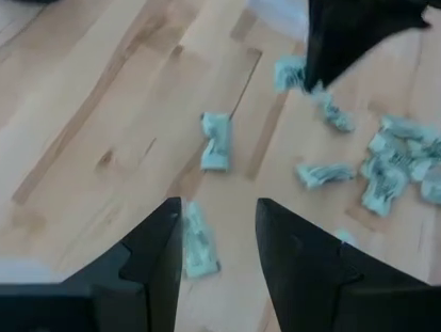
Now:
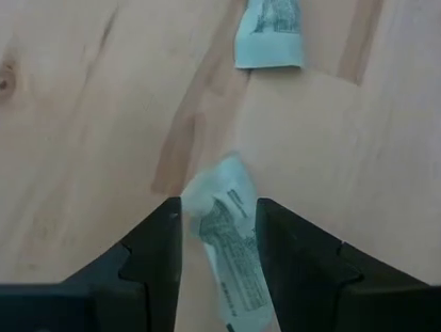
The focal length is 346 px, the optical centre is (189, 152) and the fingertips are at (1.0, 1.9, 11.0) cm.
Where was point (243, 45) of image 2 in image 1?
[204, 158]
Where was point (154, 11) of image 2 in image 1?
[170, 141]
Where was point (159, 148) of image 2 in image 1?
[163, 195]
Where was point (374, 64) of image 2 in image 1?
[261, 174]
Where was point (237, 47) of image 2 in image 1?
[202, 159]
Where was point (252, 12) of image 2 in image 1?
[209, 146]
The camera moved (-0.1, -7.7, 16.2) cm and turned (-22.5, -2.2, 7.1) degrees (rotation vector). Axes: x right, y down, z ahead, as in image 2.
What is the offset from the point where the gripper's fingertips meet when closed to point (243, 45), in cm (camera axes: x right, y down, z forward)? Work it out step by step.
In image 1: (204, 158)
Lens distortion: small
Corrected for the turn = (204, 158) rotated by (22.5, 2.2, -7.1) degrees = (211, 13)
Parallax in x = 211 - 243 = -32 px
Pixels from centre = 211 - 189 = 22 px
Depth = (focal length * move right - pixels from centre * move ahead) / parallax = (346 * (-0.1) - 22 * 16.2) / (-32) = (-34.6 - 356.4) / (-32) = -391 / (-32) = 12.2 cm
Right of the camera = (x - centre x) * depth / focal length = (243 - 189) * 12.2 / 346 = 1.9 cm
Down from the camera = (y - centre y) * depth / focal length = (45 - 152) * 12.2 / 346 = -3.8 cm
Offset = (right, down, depth) - fingertips = (1.9, -3.8, 12.2) - (1.0, 1.9, 11.0) = (0.9, -5.7, 1.2) cm
Would the fingertips close on that exact spot? no
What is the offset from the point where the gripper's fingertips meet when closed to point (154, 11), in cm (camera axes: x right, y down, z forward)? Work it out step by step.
In image 1: (170, 141)
Lens distortion: small
Corrected for the turn = (170, 141) rotated by (22.5, 2.2, -7.1) degrees = (172, -2)
Parallax in x = 172 - 154 = 18 px
Pixels from centre = 172 - 189 = -17 px
Depth = (focal length * move right - pixels from centre * move ahead) / parallax = (346 * (-0.1) - (-17) * 16.2) / 18 = (-34.6 - (-275.4)) / 18 = 240.8 / 18 = 13.4 cm
Right of the camera = (x - centre x) * depth / focal length = (154 - 189) * 13.4 / 346 = -1.4 cm
Down from the camera = (y - centre y) * depth / focal length = (11 - 152) * 13.4 / 346 = -5.5 cm
Offset = (right, down, depth) - fingertips = (-1.4, -5.5, 13.4) - (1.0, 1.9, 11.0) = (-2.4, -7.4, 2.4) cm
Would the fingertips close on that exact spot? no
